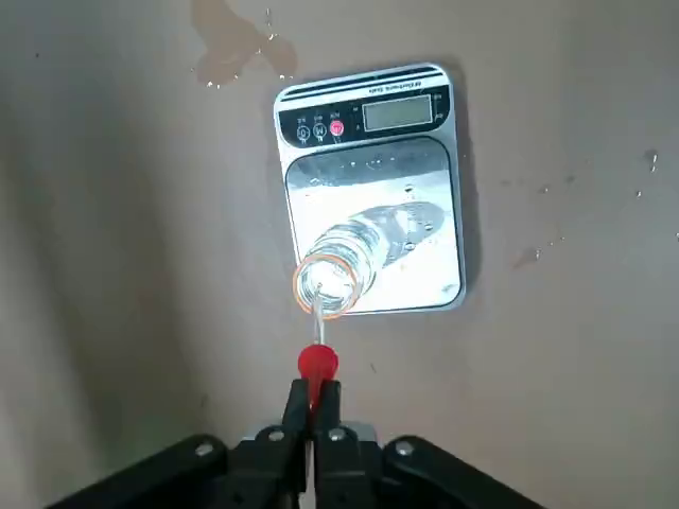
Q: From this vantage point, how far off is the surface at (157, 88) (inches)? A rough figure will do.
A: 15 inches
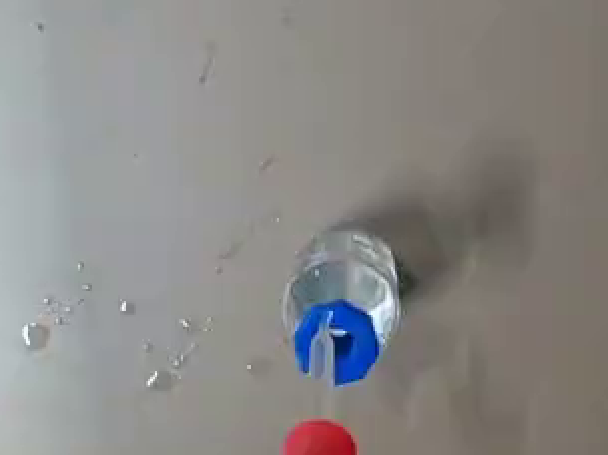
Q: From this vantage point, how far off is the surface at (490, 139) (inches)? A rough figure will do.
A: 16 inches
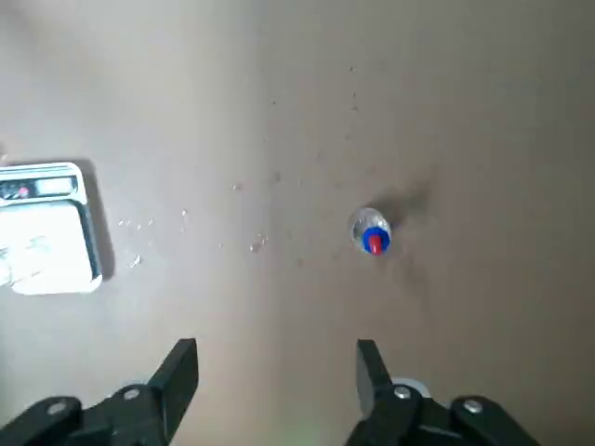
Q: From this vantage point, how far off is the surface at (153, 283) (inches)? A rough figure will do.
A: 23 inches
